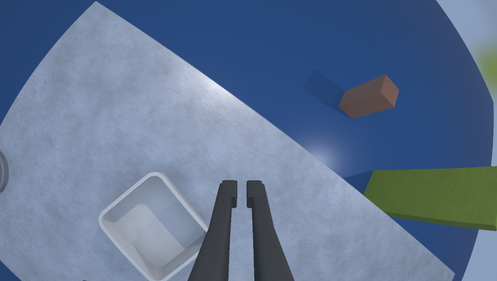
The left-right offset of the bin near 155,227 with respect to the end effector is 0.156 m left.
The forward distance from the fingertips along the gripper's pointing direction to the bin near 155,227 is 0.195 m.
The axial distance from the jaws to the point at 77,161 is 0.212 m.
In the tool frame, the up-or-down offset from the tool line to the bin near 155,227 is 0.214 m down.
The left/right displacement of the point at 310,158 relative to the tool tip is 0.139 m right.
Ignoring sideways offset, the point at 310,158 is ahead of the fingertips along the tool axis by 0.332 m.
